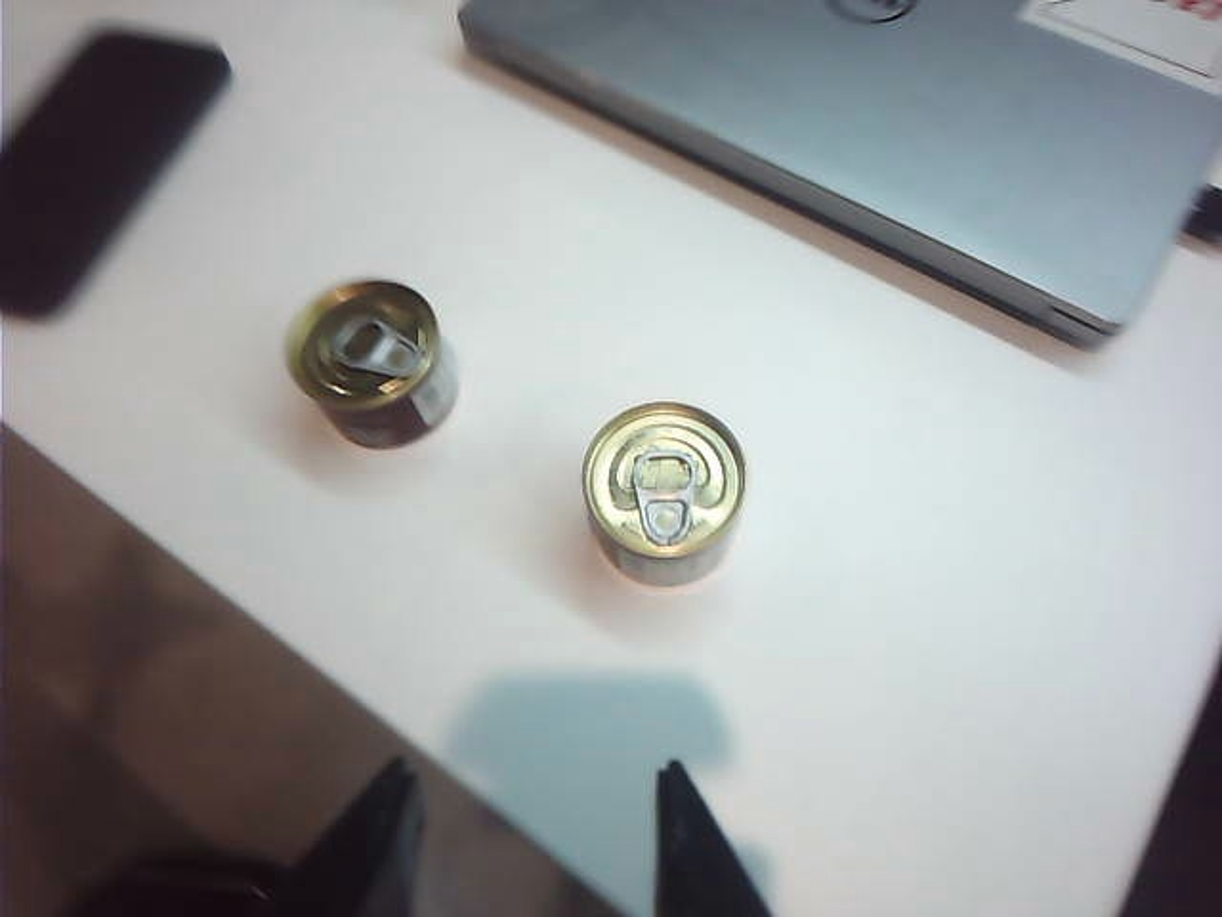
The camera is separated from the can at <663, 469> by 29.0cm.
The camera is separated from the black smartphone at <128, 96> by 43.8cm.
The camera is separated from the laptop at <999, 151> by 36.2cm.
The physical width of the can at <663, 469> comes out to 5.2cm.
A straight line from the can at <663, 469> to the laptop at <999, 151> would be 20.6cm long.
